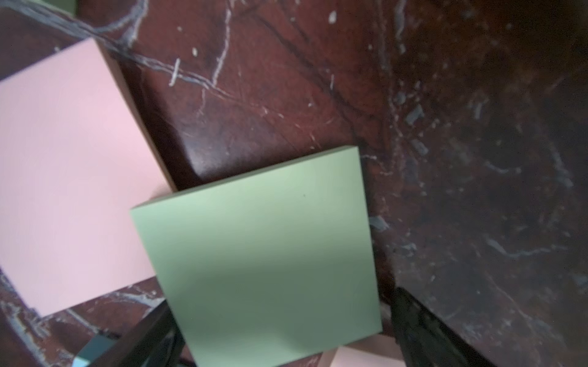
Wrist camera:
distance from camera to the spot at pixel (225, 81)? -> 76 mm
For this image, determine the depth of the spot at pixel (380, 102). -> 78 mm
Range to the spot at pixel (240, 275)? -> 78 mm
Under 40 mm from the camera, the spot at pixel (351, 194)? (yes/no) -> no
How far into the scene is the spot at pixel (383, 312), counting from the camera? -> 101 mm
